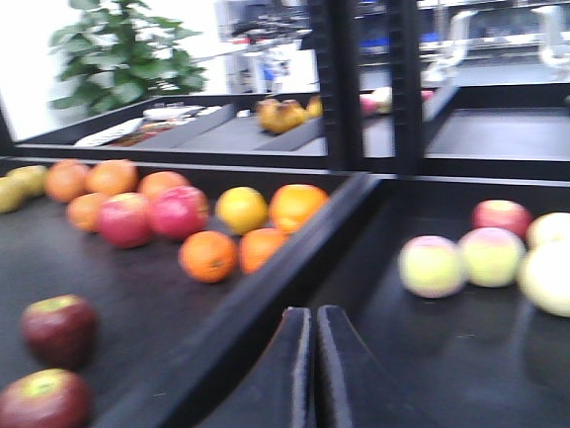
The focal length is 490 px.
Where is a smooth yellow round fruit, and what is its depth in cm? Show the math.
Location: (240, 207)
Opposite edges: (226, 225), (259, 192)
Span in pixels = √((259 - 226)² + (225 - 192)²) = 47 px
Physical span ≈ 8.0 cm
Distance from the camera = focal length × physical span / span in pixels = 490 × 8.0 / 47 = 83.4 cm
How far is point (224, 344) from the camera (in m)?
0.468
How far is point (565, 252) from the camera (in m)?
0.554
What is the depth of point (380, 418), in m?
0.072
